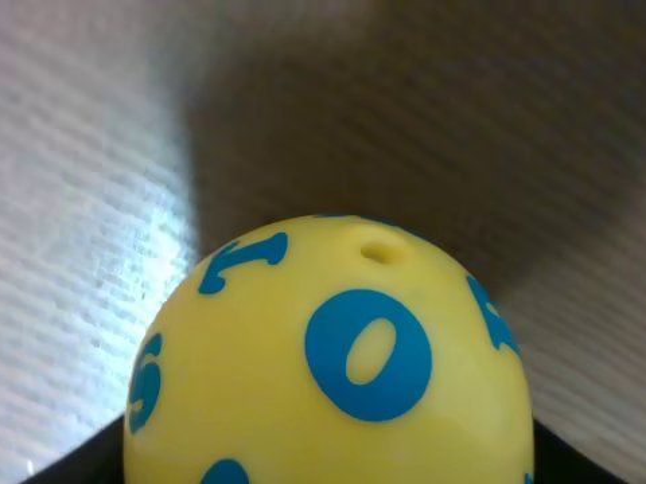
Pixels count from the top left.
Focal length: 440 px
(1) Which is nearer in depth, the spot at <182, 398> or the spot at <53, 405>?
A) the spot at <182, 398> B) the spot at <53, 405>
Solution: A
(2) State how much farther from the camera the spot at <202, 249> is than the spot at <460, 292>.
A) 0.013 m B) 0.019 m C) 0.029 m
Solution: C
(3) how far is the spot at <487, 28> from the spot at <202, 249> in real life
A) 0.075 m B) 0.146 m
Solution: A
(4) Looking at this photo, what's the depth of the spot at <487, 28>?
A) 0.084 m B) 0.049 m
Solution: A
